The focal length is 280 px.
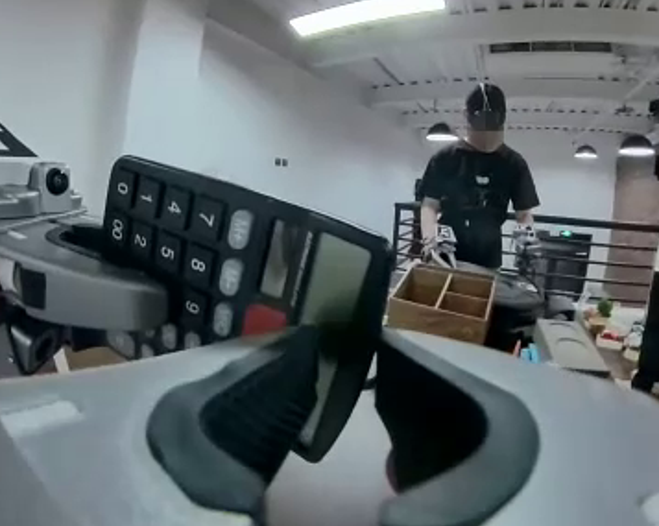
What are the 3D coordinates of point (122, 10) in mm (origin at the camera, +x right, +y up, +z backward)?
(-1670, 1814, -1305)

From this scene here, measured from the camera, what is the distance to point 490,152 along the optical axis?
0.989 meters

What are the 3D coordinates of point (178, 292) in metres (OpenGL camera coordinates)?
(-0.073, -0.016, -0.129)

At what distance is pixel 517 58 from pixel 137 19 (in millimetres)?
3669

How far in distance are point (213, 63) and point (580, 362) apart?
10.419 feet

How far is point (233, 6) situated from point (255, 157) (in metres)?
1.641

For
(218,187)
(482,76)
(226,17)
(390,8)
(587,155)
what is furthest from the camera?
(587,155)

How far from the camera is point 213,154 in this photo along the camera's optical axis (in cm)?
249.4

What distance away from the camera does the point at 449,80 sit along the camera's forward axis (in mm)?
3549

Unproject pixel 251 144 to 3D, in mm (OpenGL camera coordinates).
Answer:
(-873, 1268, -2819)

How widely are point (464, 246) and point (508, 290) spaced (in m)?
0.363

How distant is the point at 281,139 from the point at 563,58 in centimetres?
338.9

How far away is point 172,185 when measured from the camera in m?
0.121

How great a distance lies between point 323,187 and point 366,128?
153.1 cm

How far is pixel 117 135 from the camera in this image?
164.8cm

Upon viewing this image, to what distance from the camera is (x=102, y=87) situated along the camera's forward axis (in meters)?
1.483

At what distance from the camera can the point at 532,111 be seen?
157.46 inches

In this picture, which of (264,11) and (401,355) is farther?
(264,11)

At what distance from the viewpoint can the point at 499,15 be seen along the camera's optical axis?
5.619 feet

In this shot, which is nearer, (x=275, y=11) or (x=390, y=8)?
(x=390, y=8)

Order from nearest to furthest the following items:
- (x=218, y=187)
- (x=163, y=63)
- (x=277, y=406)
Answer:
(x=277, y=406) < (x=218, y=187) < (x=163, y=63)

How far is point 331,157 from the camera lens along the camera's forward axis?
3.948 meters

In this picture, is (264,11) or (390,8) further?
(264,11)
